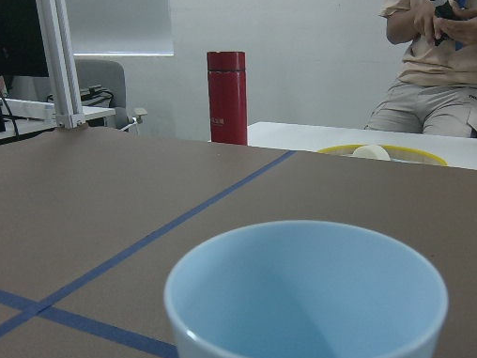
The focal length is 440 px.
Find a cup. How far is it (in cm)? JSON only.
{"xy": [306, 320], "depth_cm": 16.5}
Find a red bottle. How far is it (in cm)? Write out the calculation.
Position in the image: (227, 96)
Opposite edges: (208, 98), (246, 97)
Size in pixels = √((246 − 208)² + (98 − 97)²) = 38 px
Physical size ≈ 6.3 cm
Depth = focal length × physical size / size in pixels = 440 × 6.3 / 38 = 72.9 cm
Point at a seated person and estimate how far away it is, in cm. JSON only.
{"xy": [456, 66], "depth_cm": 131.7}
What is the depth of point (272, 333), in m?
0.164
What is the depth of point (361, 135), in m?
1.170
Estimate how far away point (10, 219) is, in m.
0.382
